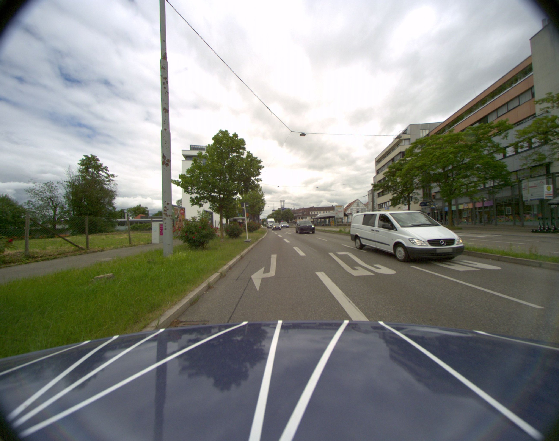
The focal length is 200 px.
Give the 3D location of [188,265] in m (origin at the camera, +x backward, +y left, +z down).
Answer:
(-6.94, 3.26, 1.51)

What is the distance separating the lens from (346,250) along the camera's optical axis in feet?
34.8

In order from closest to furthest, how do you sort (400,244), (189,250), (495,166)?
1. (400,244)
2. (189,250)
3. (495,166)

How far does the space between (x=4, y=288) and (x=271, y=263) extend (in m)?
6.85

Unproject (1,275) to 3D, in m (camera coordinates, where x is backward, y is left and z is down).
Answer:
(-2.45, 3.47, 0.66)

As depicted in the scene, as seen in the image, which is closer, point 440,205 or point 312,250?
point 312,250

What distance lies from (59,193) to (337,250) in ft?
139

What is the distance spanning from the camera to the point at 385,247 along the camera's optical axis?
7.66 m

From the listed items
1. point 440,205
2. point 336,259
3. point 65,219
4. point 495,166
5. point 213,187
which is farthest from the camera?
point 440,205

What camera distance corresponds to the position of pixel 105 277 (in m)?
4.98

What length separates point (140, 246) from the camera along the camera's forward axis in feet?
42.6

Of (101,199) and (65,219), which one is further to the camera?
(101,199)

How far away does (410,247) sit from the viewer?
6.97 metres

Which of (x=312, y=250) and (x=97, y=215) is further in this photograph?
(x=97, y=215)

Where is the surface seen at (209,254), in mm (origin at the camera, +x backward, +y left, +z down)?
(-9041, 3256, 1472)

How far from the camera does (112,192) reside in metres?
39.2

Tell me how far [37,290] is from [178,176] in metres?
11.7

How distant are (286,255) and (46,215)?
4090 cm

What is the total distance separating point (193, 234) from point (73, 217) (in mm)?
35728

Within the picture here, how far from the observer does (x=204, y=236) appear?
954cm

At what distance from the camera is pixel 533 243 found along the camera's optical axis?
1289cm

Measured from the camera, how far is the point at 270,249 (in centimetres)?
1213

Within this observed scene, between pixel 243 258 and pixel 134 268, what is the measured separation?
13.2 ft
